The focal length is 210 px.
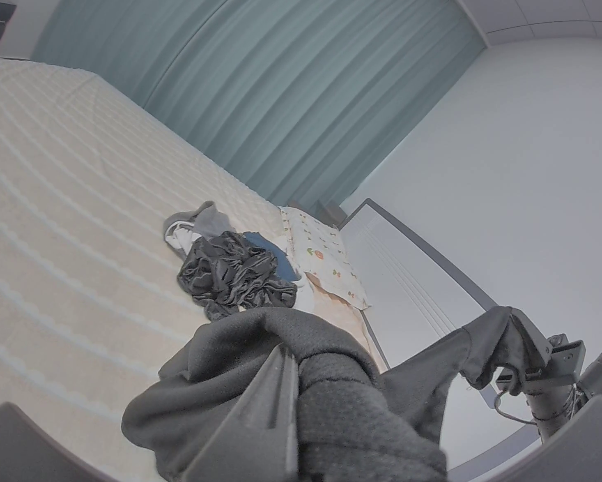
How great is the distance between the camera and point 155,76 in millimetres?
1093

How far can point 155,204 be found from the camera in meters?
0.52

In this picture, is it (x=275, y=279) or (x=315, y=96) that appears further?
(x=315, y=96)

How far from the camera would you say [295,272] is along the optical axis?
614mm

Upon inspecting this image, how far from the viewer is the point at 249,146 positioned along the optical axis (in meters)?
1.46

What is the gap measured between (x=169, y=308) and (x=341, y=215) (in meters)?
1.41

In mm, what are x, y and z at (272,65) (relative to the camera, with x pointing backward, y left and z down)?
(-1207, 203, -1221)

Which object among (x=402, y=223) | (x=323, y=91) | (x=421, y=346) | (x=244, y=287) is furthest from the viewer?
(x=323, y=91)

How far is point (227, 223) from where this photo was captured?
0.57m

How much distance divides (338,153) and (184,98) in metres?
1.24

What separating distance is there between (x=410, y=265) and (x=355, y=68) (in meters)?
1.44

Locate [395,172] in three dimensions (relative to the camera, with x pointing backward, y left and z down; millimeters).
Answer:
(-1417, -684, -490)

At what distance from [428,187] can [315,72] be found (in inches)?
43.85

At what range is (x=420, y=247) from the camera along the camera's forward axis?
90.0 cm

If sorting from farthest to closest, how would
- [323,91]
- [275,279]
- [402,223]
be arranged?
1. [323,91]
2. [402,223]
3. [275,279]

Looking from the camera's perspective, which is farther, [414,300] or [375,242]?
[375,242]

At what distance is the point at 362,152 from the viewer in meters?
1.61

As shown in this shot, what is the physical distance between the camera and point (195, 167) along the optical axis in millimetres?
907

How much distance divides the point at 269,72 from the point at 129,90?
1.08 meters

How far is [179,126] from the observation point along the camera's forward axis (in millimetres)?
1312

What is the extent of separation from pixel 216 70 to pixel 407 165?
150.1cm

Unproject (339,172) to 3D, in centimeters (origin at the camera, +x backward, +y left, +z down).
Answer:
(-167.2, -31.6, -55.5)

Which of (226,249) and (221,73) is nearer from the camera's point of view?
(226,249)
